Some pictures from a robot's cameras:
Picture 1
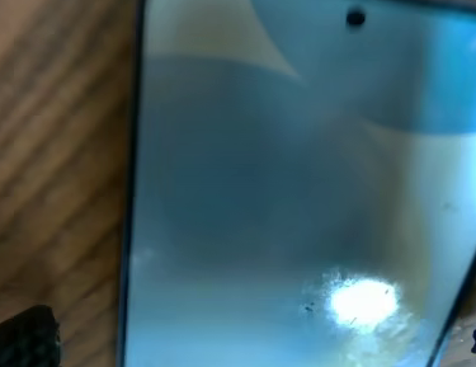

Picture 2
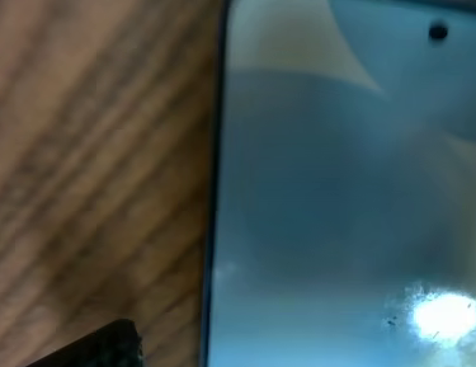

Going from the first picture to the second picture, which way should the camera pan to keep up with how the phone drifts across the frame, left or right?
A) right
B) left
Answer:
A) right
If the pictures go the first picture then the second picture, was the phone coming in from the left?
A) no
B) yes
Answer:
B) yes
